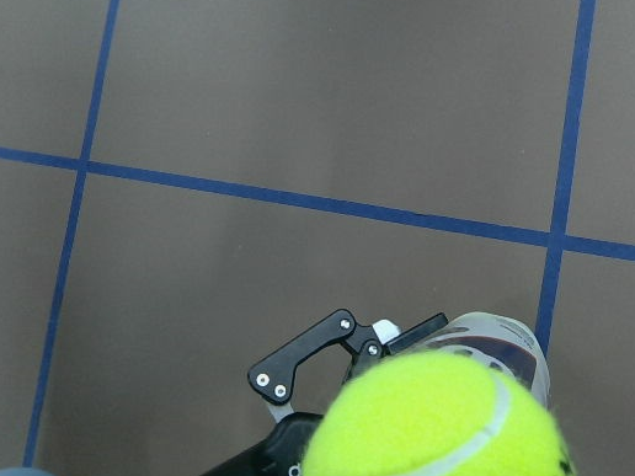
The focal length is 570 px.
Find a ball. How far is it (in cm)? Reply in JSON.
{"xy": [433, 426], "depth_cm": 13.7}
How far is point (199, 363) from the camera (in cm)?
44.8
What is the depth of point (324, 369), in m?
0.418
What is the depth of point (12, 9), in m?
0.537
